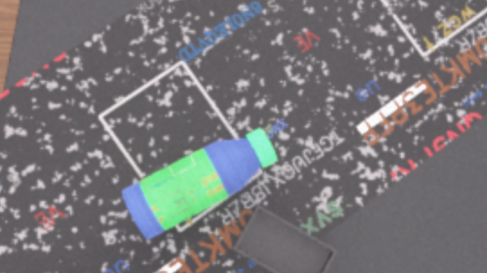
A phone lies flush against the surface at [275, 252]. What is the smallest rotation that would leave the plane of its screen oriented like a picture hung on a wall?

90 deg

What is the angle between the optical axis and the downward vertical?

7 deg

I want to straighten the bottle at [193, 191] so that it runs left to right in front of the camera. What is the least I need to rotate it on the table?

28 deg

